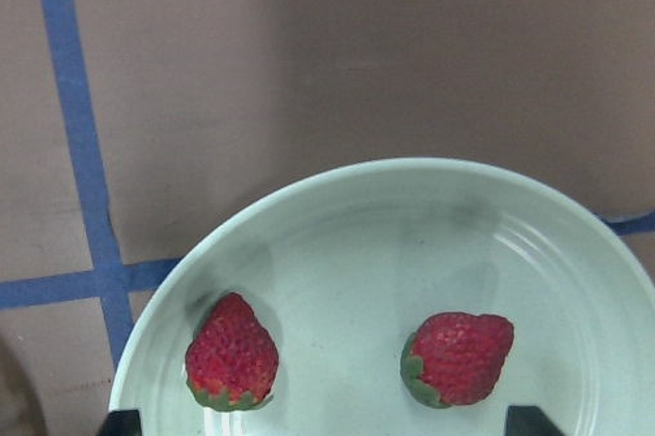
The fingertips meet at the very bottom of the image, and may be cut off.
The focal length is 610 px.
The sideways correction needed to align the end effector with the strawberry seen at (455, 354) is 4.5 cm right.
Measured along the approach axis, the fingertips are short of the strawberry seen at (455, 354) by 4.1 cm.
